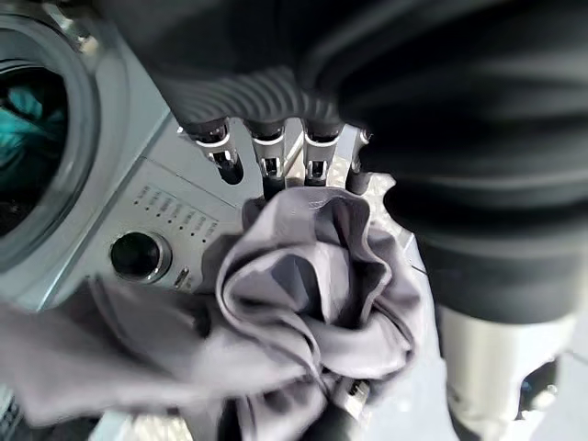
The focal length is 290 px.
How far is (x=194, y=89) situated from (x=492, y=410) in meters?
0.113

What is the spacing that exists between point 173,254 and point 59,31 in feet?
0.975

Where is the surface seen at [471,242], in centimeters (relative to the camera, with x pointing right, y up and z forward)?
(3.3, -0.1, 5.6)

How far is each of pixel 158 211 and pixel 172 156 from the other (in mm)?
63

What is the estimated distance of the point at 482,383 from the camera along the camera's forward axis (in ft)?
0.212

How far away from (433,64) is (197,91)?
0.219ft

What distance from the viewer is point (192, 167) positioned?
0.320m

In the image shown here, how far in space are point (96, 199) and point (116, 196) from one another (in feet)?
0.070

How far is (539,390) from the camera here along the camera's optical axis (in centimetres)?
6.2

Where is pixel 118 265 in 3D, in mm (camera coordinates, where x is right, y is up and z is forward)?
(-183, -30, 289)

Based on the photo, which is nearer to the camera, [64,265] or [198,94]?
[198,94]

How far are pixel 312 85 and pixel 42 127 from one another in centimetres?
46.8

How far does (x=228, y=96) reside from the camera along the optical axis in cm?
8.6

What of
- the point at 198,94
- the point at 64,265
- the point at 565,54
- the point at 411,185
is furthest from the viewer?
the point at 64,265

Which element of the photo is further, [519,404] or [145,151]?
[145,151]

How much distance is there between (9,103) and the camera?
0.382m

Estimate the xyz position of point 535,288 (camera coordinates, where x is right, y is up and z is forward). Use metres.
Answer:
(0.047, -0.010, 0.058)

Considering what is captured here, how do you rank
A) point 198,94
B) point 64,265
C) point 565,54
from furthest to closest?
point 64,265 > point 198,94 > point 565,54

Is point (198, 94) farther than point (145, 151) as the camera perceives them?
No

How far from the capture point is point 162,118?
1.056 ft

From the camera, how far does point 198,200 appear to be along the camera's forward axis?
0.318 metres

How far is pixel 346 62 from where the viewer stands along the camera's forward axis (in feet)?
0.181

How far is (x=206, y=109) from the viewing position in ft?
0.307
